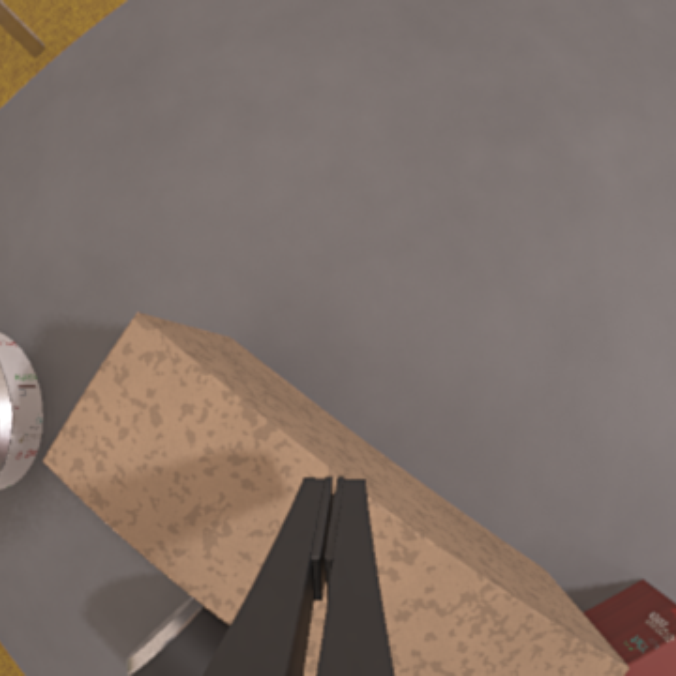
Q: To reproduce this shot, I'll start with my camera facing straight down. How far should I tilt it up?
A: 6 deg.
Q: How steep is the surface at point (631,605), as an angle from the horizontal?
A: 90 deg.
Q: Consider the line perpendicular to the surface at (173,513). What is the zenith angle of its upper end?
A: 0 deg.
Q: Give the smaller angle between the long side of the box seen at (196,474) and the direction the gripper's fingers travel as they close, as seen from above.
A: 36 deg.
